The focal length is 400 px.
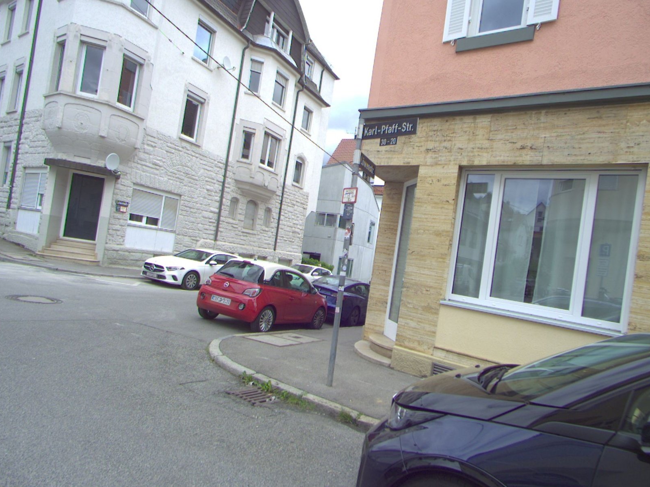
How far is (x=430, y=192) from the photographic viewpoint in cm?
612

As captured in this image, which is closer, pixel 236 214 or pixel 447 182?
pixel 447 182

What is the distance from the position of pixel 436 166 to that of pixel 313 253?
2611 cm

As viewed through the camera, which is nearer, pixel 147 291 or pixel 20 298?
pixel 20 298

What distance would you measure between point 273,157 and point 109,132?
8934mm

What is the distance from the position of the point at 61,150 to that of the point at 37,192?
2.43m

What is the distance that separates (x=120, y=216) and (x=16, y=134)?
646 centimetres

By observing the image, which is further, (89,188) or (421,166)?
(89,188)

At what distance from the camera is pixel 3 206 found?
17.6 meters

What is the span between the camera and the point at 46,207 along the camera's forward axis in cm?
1456

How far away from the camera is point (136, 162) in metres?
15.9

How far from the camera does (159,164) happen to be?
16.6 meters

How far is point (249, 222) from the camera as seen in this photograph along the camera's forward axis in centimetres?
2185

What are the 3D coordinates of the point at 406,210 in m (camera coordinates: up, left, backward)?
(0.59, -1.54, -7.51)

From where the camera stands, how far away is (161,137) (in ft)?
54.7

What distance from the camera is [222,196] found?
64.4ft

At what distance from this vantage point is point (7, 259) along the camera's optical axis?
1242 cm

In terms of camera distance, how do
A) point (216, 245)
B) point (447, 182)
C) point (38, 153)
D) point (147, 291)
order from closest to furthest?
point (447, 182) → point (147, 291) → point (38, 153) → point (216, 245)

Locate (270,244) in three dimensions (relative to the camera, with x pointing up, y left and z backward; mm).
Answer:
(-39, 3069, -23179)

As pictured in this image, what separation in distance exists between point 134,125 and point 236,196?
20.4 ft

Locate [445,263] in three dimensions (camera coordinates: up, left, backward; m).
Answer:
(-0.29, -1.79, -5.86)

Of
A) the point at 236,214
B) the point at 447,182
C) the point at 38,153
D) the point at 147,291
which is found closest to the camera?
the point at 447,182

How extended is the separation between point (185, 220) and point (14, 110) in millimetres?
8709
